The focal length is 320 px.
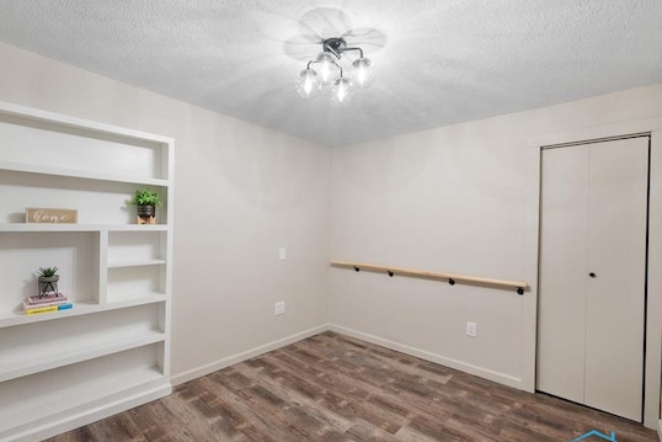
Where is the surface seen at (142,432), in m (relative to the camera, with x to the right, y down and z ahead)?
(-1.21, 1.35, 1.95)

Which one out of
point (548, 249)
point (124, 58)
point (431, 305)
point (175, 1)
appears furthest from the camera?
point (431, 305)

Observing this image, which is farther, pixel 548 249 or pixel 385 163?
pixel 385 163

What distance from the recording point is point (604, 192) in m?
2.54

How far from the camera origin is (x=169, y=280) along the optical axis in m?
2.39

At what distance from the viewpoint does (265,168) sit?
3302 mm

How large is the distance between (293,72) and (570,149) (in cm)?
222

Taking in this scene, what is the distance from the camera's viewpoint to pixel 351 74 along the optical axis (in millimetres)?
2120

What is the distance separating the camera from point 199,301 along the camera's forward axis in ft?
8.97

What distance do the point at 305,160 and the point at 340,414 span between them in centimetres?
257

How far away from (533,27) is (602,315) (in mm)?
2095

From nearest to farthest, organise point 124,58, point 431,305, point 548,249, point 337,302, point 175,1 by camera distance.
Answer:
point 175,1, point 124,58, point 548,249, point 431,305, point 337,302

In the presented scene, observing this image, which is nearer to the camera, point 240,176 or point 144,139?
point 144,139

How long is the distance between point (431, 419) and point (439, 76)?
7.65 feet

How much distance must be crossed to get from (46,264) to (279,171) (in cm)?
214

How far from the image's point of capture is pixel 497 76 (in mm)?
2239

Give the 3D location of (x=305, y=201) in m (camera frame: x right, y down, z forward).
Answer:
(-0.31, -0.23, 3.78)

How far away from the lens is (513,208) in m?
2.90

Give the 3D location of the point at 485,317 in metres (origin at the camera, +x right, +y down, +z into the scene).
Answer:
(1.37, 0.86, 3.01)

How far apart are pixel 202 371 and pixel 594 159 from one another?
11.7 feet

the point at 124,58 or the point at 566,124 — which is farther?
the point at 566,124

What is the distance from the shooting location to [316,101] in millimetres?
2637

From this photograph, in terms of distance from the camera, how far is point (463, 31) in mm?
1710
